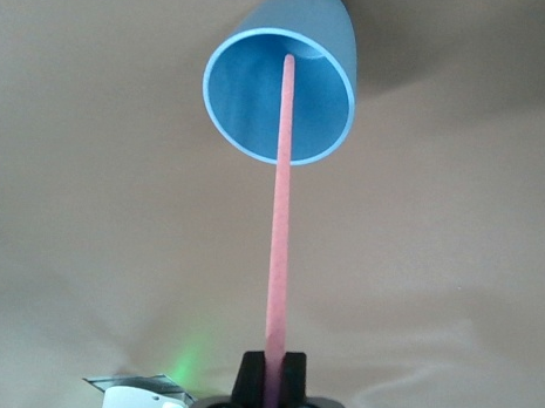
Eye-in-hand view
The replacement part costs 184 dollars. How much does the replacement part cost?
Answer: The replacement part costs 184 dollars.
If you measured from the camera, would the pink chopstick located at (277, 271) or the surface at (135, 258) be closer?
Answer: the pink chopstick located at (277, 271)
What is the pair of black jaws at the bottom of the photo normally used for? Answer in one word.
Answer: gripping
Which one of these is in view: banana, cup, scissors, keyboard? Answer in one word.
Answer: cup
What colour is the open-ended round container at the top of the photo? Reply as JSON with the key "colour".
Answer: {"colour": "blue"}
